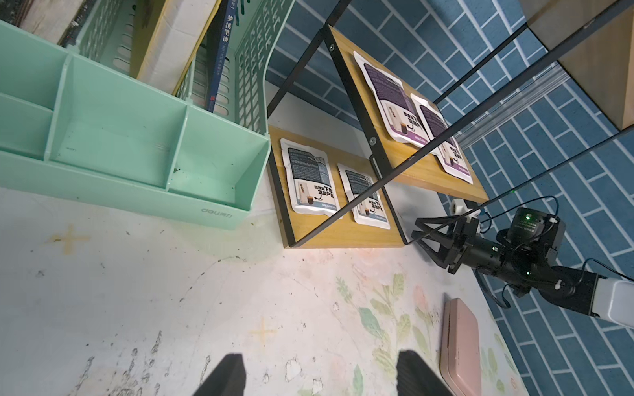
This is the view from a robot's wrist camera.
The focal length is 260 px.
- which one closer to camera, the spot at pixel [29, 142] or the spot at pixel [519, 56]? Answer in a sentence.
- The closer one is the spot at pixel [29, 142].
- which one closer to camera, the spot at pixel [30, 196] or the spot at pixel [181, 86]? Answer in a sentence.
- The closer one is the spot at pixel [30, 196].
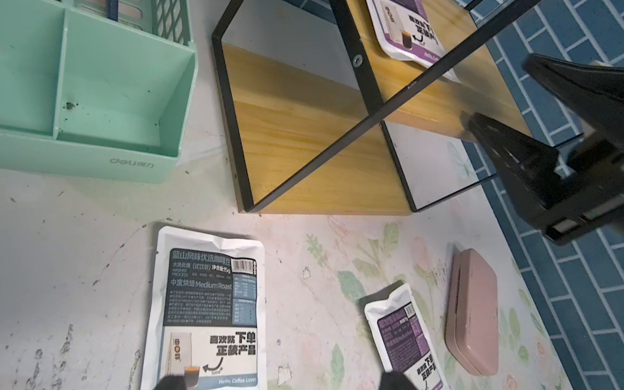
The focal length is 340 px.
- which one closer to camera, the spot at pixel [22, 185] or the spot at pixel [365, 277]? Answer in a sentence.
- The closer one is the spot at pixel [22, 185].
- which one closer to camera, the spot at pixel [255, 34] or the spot at pixel [416, 73]? Answer in a sentence.
- The closer one is the spot at pixel [416, 73].
